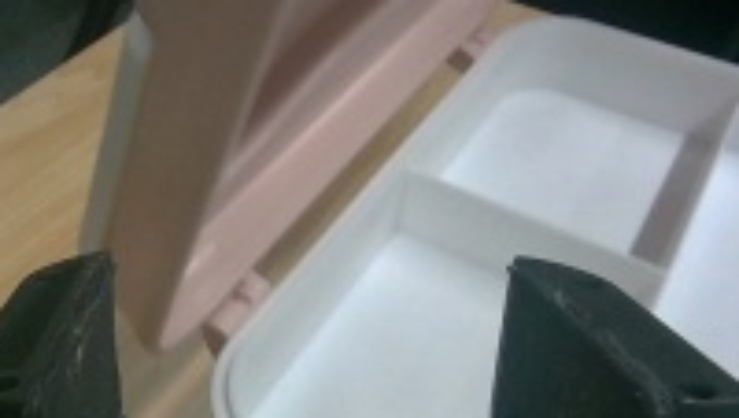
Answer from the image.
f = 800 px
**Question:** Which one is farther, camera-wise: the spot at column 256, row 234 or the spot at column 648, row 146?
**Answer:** the spot at column 648, row 146

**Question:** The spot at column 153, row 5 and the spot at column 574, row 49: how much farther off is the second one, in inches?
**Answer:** 8.1 inches

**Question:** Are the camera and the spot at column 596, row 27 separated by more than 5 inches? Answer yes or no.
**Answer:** yes

